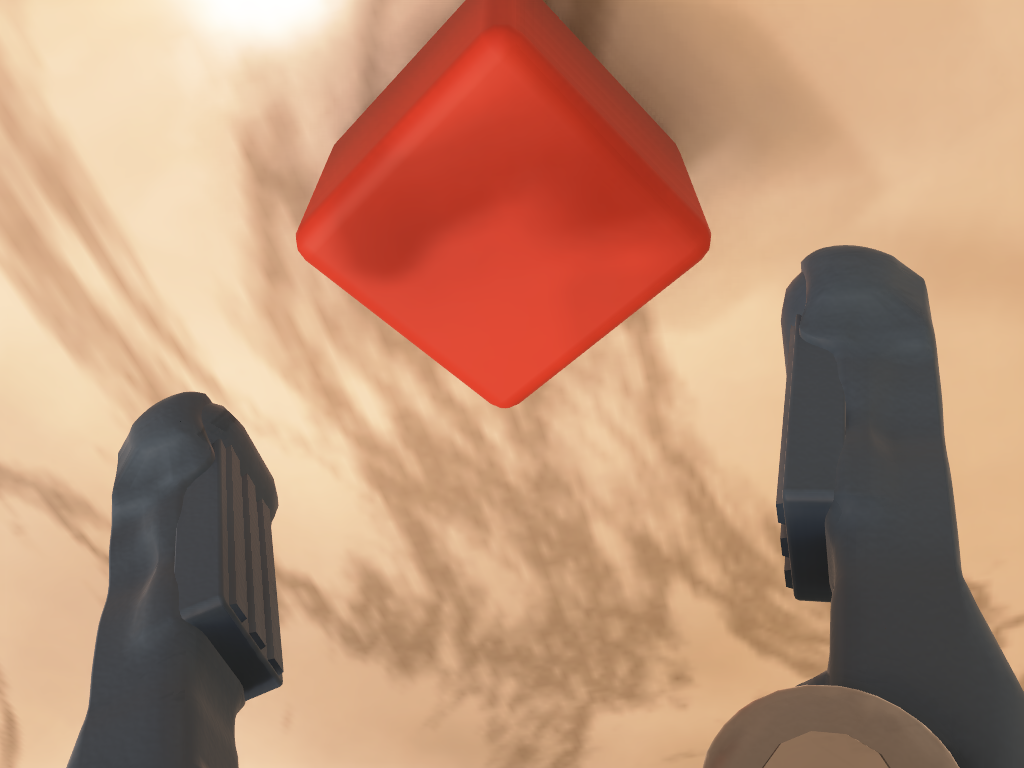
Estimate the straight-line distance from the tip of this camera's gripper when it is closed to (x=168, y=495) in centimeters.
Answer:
4.6

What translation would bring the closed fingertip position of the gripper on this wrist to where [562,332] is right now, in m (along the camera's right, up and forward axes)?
(0.011, 0.011, 0.057)

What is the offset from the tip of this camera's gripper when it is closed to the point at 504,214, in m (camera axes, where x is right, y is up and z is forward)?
(-0.001, 0.031, 0.041)

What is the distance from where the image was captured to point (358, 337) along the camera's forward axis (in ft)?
0.789

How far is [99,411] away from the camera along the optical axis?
0.256 m

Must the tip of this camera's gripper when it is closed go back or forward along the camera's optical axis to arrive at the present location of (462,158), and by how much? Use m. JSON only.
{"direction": "forward", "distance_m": 0.035}

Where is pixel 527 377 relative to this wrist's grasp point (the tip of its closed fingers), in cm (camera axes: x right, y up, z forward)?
(0.4, 0.1, 6.3)

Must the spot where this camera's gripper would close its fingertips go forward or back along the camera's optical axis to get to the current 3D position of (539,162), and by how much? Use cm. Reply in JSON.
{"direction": "forward", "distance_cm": 3.5}

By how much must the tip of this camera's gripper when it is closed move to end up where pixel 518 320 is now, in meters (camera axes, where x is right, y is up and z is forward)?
(0.002, 0.013, 0.055)

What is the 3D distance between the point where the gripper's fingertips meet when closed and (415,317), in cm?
5.9

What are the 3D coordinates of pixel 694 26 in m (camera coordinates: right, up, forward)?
(0.039, 0.077, 0.192)

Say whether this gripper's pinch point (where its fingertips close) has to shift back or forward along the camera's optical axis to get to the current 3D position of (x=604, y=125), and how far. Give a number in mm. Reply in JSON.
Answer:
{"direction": "forward", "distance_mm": 34}

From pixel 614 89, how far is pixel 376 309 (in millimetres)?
67

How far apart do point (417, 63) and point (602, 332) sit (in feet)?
0.219

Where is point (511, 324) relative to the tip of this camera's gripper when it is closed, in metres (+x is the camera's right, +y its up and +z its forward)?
(0.000, 0.012, 0.055)

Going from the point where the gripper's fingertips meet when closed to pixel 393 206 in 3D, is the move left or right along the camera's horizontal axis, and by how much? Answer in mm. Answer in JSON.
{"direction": "left", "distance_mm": 21}

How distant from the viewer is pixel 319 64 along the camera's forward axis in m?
0.197

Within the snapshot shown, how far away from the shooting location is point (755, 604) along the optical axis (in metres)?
0.306

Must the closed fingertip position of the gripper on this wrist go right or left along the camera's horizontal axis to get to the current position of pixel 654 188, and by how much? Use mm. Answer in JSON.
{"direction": "right", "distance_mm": 26}

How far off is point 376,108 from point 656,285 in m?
0.070
